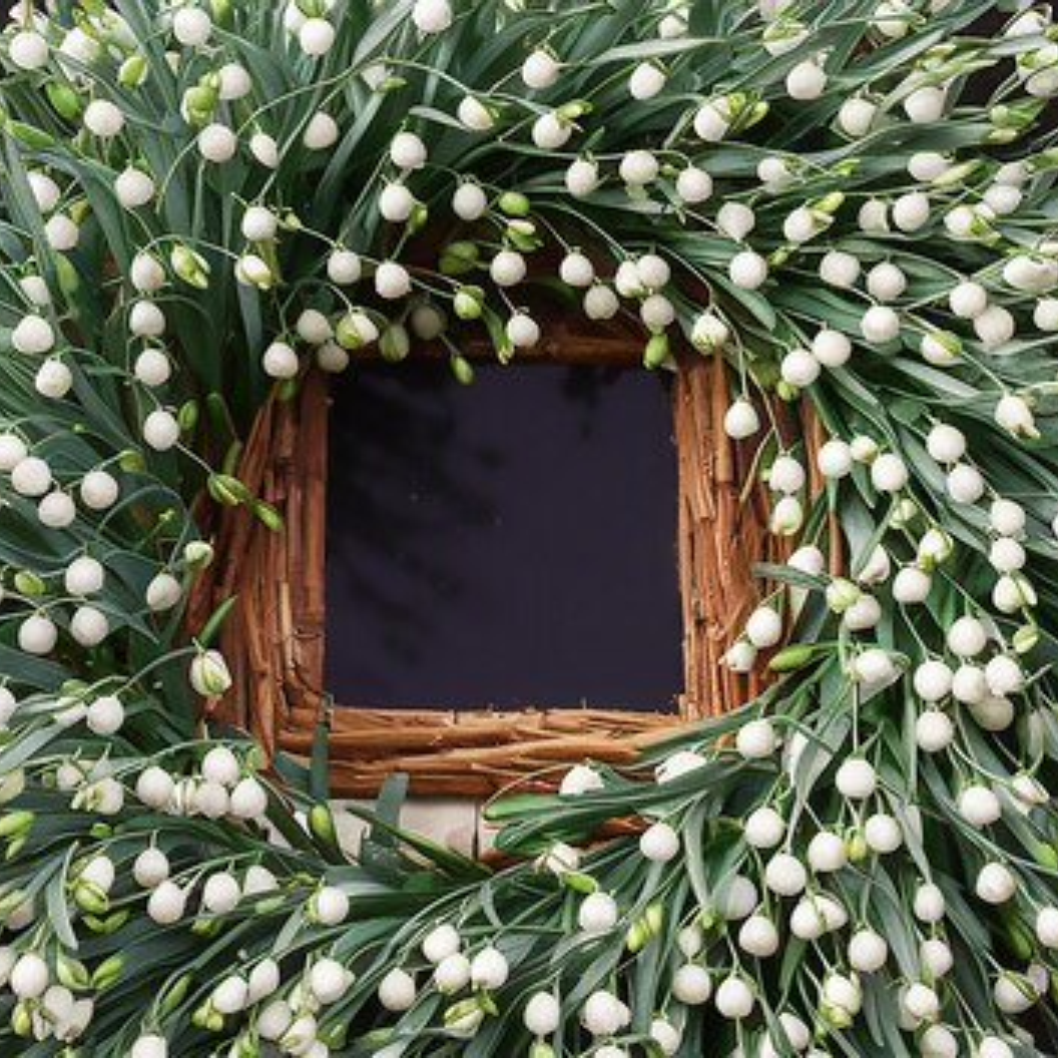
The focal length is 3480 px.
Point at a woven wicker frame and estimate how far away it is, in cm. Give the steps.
Location: (506, 728)
Edge pixels: (229, 656), (782, 542)
Size in pixels = √((782 - 229)² + (656 - 542)²) = 565 px
Physical size ≈ 19.3 cm
Distance from the camera = focal length × physical size / size in pixels = 3480 × 19.3 / 565 = 118.9 cm
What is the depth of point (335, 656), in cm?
119.9
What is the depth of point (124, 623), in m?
1.110
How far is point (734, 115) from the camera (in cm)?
114.6
